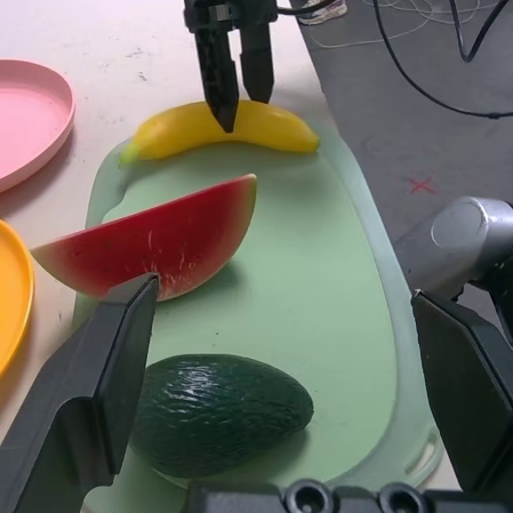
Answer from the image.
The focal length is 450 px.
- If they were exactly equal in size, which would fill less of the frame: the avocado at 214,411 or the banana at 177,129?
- the banana
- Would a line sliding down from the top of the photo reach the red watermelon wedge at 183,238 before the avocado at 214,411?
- yes
